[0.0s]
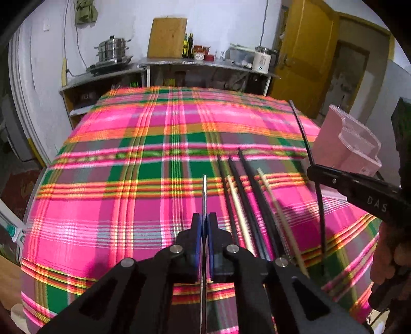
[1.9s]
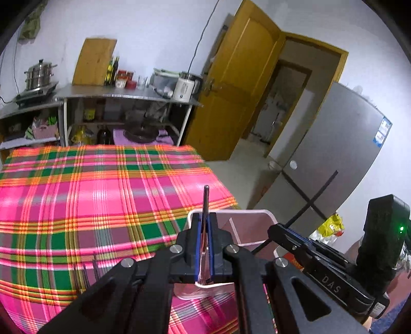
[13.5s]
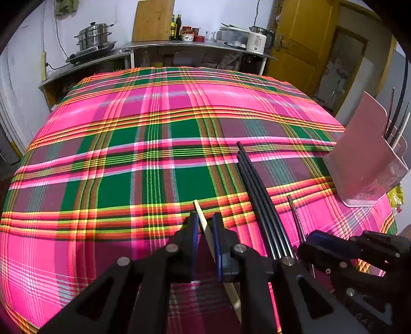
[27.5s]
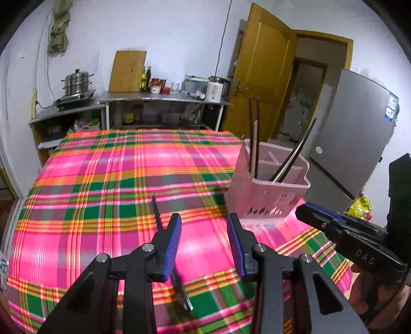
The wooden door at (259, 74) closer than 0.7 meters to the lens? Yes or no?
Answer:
No.
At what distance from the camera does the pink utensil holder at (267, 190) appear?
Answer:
0.254 meters.
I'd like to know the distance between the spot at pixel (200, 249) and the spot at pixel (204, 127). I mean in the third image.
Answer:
0.144 meters.
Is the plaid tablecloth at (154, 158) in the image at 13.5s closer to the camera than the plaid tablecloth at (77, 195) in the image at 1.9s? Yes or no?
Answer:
Yes.
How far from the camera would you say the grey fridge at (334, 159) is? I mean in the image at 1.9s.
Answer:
0.707 meters.
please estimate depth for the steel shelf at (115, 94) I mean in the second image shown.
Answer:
0.870 meters.
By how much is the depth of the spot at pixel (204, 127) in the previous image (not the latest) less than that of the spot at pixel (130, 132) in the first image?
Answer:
0.088 meters.
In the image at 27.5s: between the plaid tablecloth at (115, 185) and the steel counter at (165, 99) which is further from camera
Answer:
The steel counter.
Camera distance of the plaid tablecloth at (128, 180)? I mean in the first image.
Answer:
0.207 meters.
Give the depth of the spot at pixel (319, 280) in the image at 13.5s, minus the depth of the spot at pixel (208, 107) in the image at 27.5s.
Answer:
-1.560 meters.
